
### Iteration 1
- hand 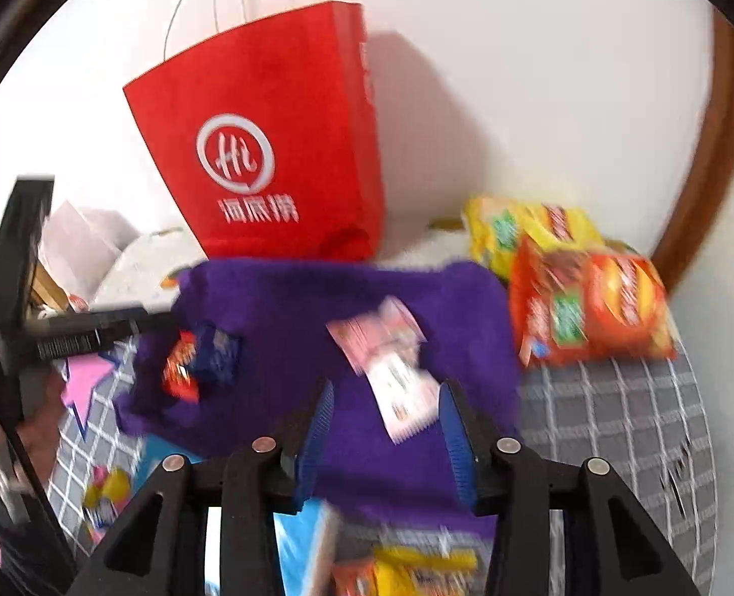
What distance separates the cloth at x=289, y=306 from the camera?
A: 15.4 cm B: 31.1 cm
B: 31.1 cm

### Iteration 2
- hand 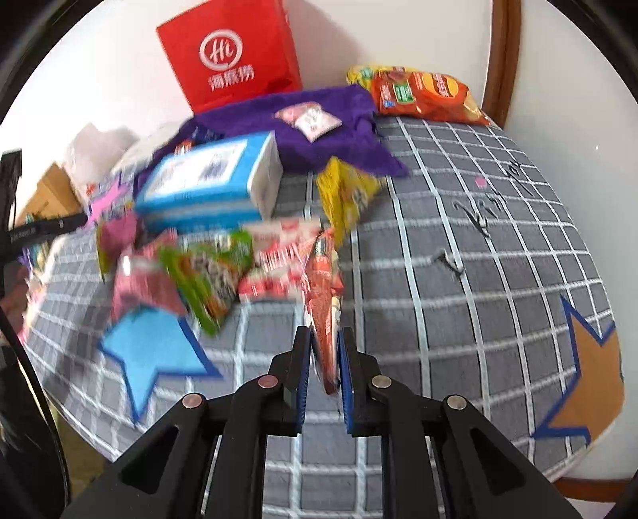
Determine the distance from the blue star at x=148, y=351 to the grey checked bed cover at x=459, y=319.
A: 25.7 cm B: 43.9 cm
A: 25.7 cm
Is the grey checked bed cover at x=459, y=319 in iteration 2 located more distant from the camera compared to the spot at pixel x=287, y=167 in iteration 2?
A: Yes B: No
B: No

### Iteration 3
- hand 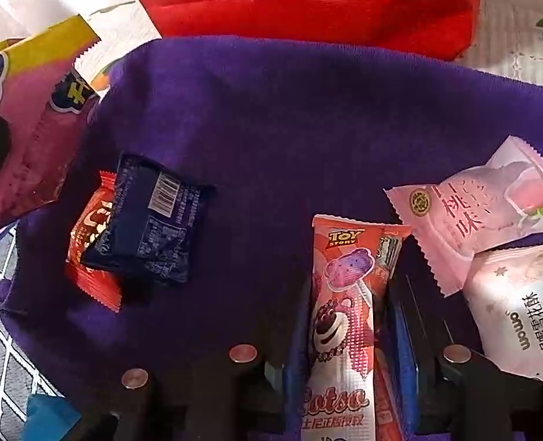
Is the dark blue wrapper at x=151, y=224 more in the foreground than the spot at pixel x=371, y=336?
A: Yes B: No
B: No
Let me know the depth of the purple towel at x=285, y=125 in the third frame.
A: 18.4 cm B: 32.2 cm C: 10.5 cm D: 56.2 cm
A: 18.4 cm
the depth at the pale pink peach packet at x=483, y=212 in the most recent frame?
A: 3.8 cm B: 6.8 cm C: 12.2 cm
C: 12.2 cm
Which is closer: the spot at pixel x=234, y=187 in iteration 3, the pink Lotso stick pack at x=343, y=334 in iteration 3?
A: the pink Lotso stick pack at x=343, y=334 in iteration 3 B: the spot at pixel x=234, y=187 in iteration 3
A: the pink Lotso stick pack at x=343, y=334 in iteration 3
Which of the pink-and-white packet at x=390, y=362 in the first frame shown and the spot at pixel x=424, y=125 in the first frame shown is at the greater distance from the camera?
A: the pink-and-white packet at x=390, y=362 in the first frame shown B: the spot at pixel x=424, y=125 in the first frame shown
B: the spot at pixel x=424, y=125 in the first frame shown
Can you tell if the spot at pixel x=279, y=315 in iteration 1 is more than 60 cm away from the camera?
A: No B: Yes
A: No
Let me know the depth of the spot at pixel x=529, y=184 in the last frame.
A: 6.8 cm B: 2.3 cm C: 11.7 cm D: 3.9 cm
C: 11.7 cm
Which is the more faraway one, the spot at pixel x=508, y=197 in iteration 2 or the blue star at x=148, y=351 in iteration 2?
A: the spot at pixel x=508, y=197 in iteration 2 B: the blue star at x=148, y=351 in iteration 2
A: the spot at pixel x=508, y=197 in iteration 2
